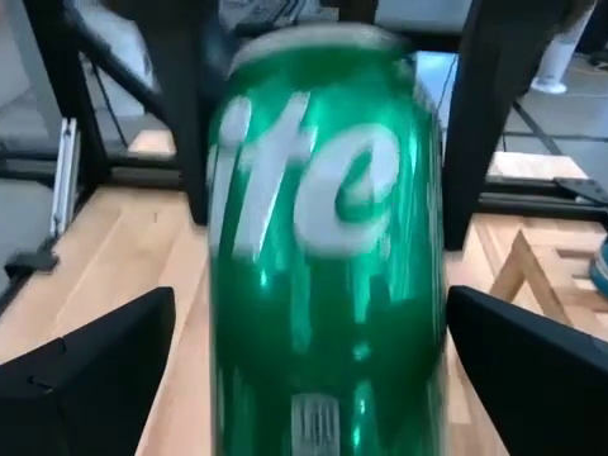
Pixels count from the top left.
Query: Estimate how far from the lens point [531, 402] is. Reply in plain English.
Result: The camera is 7.9 cm from point [531, 402].
Query: How far into the scene is point [509, 38], counting from the camera? Reply in plain English.
Result: 9.6 cm, roughly.
Query: Please report the distance between the lens and point [394, 146]. Reply in plain English.
Result: Depth: 9.2 cm.
Query: How far is point [394, 146] to point [593, 47]? Reply in plain English.
Result: Roughly 454.7 cm in a straight line.
Query: Does point [499, 203] appear deeper in the image than point [593, 47]? (yes/no)
Result: no
Query: Find the distance between point [200, 55] and the camera. Reply in plain English.
Result: Somewhere near 11.7 cm.
